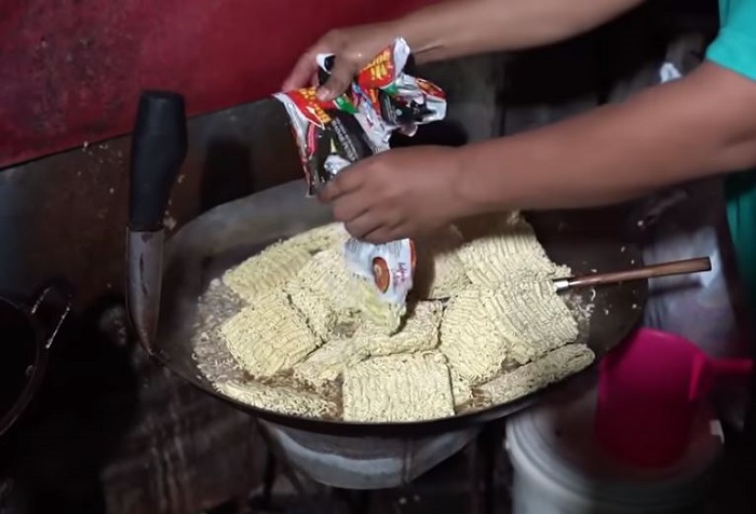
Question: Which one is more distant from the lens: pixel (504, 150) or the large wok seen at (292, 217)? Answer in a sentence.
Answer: That would be the large wok seen at (292, 217).

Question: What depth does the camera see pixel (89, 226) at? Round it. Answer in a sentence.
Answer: I'd estimate 5 feet.

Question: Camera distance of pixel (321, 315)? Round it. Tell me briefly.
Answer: About 5 feet from the camera.

